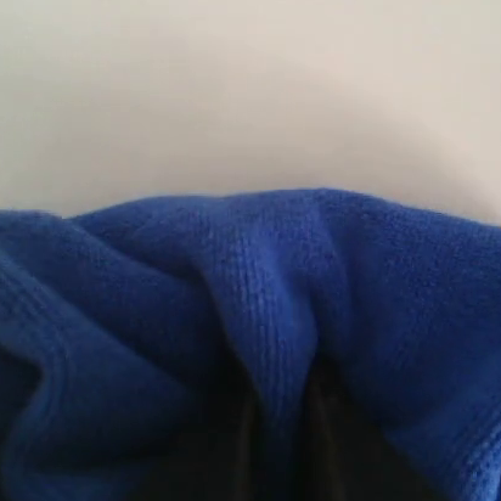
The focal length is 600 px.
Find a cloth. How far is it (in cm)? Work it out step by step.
Pixel: (62, 341)
Edges: (280, 192), (280, 500)
Apparent size = 500 - 192 = 308 px
True size ≈ 5.4 cm
Distance from the camera = focal length · true size / apparent size = 600 · 5.4 / 308 = 10.5 cm
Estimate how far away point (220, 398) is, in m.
0.10
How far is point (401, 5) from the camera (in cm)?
12.5
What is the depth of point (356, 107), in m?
0.13
